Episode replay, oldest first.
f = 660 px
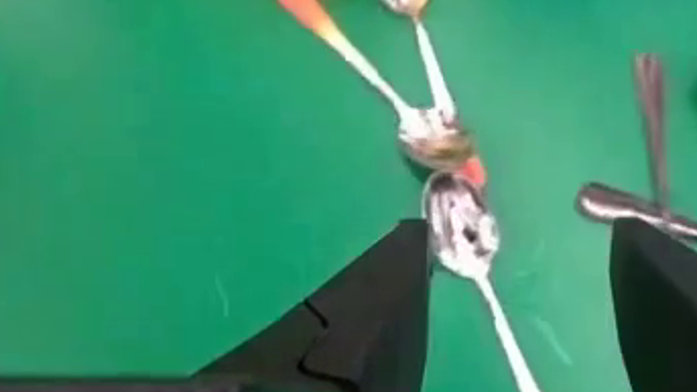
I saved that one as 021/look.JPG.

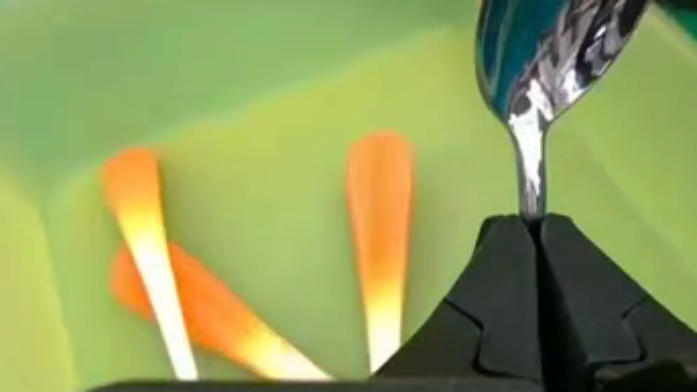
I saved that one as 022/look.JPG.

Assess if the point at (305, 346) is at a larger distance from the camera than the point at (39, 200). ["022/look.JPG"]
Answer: no
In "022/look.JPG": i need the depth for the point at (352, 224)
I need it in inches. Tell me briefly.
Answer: The distance from the camera to the point at (352, 224) is 8.4 inches.
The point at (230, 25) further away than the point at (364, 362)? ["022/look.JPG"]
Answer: yes
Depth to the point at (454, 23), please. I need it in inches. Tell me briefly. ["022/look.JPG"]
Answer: In camera coordinates, the point at (454, 23) has a depth of 10.1 inches.
